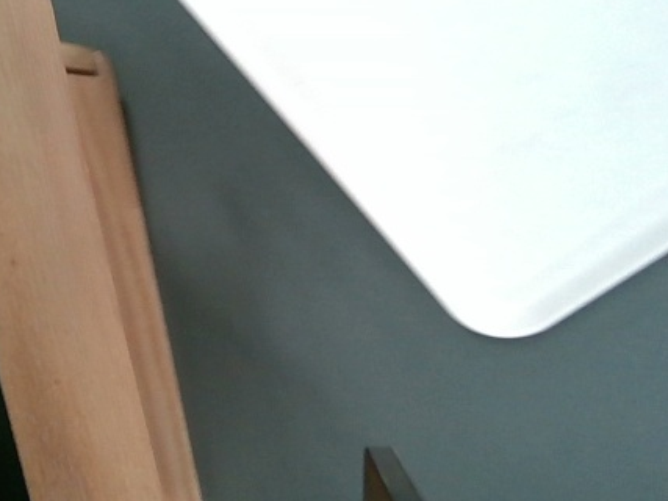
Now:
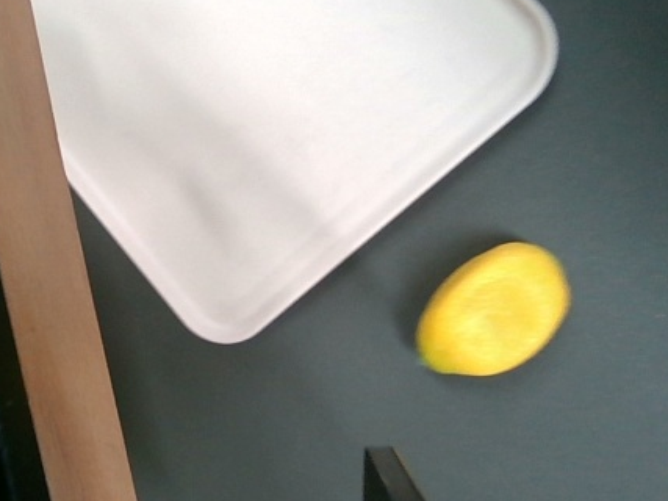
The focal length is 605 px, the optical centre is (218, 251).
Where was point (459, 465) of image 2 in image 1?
out of view
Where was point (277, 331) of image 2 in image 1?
[565, 321]
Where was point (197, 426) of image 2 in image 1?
[448, 426]
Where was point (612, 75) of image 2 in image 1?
out of view
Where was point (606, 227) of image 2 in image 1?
out of view
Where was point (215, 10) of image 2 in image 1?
out of view
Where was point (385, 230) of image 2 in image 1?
out of view
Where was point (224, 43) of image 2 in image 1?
out of view
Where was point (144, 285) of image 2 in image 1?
[391, 263]
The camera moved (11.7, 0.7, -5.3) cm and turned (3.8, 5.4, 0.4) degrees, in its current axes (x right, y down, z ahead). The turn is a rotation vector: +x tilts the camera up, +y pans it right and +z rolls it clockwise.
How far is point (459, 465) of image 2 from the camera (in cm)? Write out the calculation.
In image 1: out of view, so can't triangulate
Depth by eye ≈ 36.4 cm
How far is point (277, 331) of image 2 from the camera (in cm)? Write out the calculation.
In image 1: (565, 321)
Lens distortion: small
With the camera's turn undone = (565, 321) rotated by (-3.8, -5.4, -0.4) degrees = (496, 356)
Shift in x = 496 - 277 = 219 px
Pixels from centre = 496 - 218 = 278 px
Depth = (focal length * move right - pixels from centre * move ahead) / shift = (605 * 11.7 - 278 * (-5.3)) / 219 = (7078.5 - (-1473.4)) / 219 = 8551.9 / 219 = 39.0 cm
